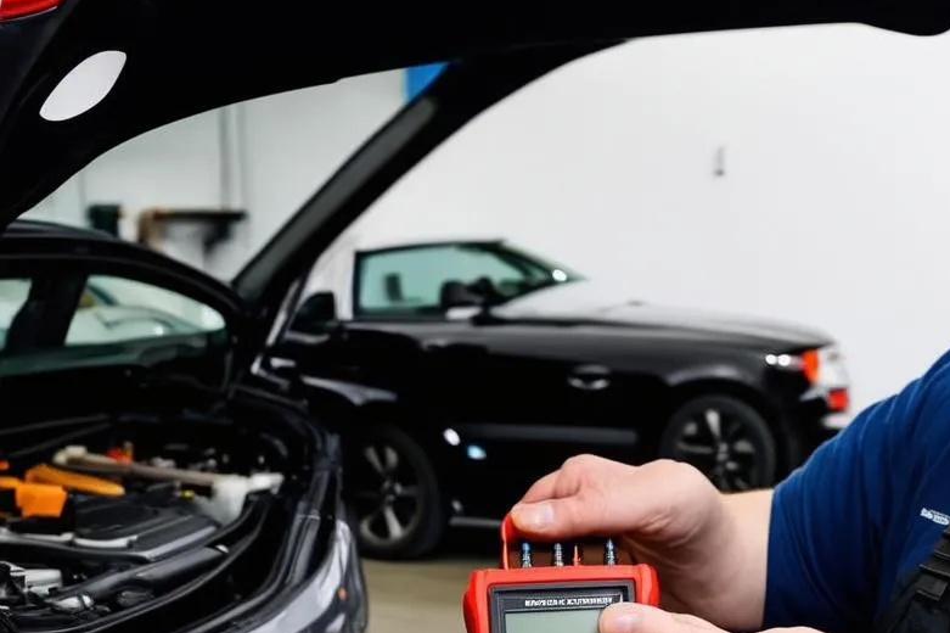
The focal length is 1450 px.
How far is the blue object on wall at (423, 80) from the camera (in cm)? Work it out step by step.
Edges: (404, 98), (444, 63)
Physical span: about 27.5 cm
Span in pixels = sqrt((444 - 404)^2 + (98 - 63)^2) = 53 px
Distance from the camera = focal length * physical span / span in pixels = 1450 * 27.5 / 53 = 752.4 cm
